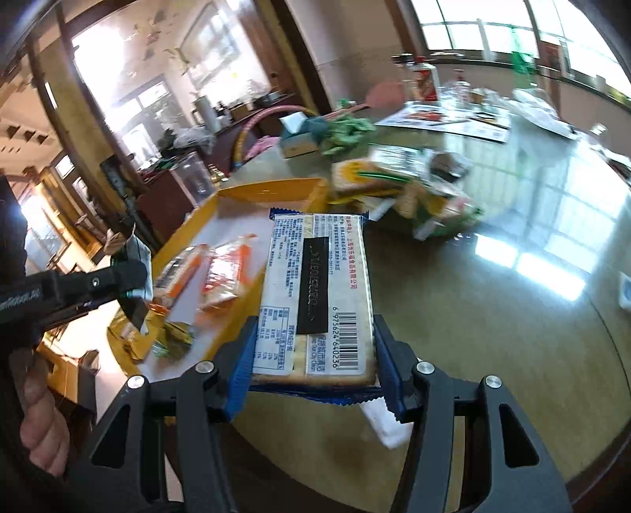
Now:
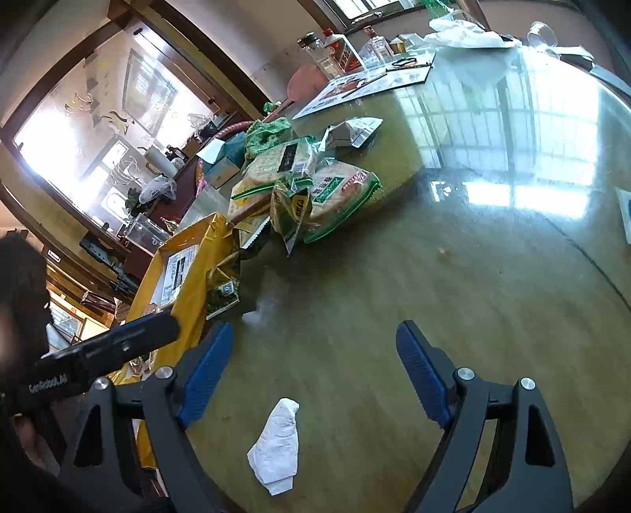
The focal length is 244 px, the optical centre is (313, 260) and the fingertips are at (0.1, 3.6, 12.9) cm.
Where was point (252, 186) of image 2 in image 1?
[371, 171]
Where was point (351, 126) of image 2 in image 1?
[452, 157]
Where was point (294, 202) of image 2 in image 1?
[434, 200]
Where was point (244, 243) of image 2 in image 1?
[369, 215]
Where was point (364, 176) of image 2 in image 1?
[471, 202]
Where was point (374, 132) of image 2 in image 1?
[466, 169]
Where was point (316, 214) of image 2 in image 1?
[442, 216]
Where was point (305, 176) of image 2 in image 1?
[433, 183]
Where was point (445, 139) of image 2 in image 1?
[499, 194]
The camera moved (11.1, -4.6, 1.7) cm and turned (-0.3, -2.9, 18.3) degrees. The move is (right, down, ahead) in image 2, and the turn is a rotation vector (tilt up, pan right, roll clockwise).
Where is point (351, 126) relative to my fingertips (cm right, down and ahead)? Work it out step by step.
In image 1: (452, 157)
Lens distortion: too large to triangulate
Estimated depth ≈ 25.0 cm
Right of the camera ≈ 4.5 cm
Down from the camera ≈ -15.6 cm
From the fingertips = (right, down, depth) − fingertips = (4.5, -15.6, 25.0) − (0.1, 3.6, 12.9) = (4.4, -19.2, 12.1) cm
Between the fingers? no
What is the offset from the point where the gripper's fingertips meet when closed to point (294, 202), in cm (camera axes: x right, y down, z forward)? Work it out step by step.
In image 1: (434, 200)
Lens distortion: too large to triangulate
Estimated depth ≈ 17.3 cm
Right of the camera = (x − centre x) × depth / focal length = (294 − 313) × 17.3 / 244 = -1.3 cm
Down from the camera = (y − centre y) × depth / focal length = (202 − 260) × 17.3 / 244 = -4.1 cm
From the fingertips = (right, down, depth) − fingertips = (-1.3, -4.1, 17.3) − (0.1, 3.6, 12.9) = (-1.4, -7.7, 4.4) cm
Between the fingers? no
